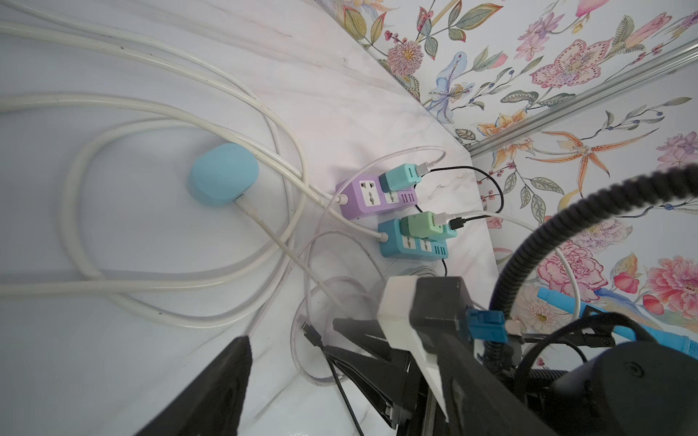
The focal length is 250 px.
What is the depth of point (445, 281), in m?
0.128
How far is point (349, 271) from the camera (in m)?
0.302
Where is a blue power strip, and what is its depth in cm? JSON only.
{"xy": [403, 247], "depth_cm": 35.0}
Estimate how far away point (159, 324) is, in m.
0.168
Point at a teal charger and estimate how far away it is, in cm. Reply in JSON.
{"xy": [224, 173], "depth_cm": 20.3}
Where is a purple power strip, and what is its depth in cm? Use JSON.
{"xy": [369, 202], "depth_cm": 32.3}
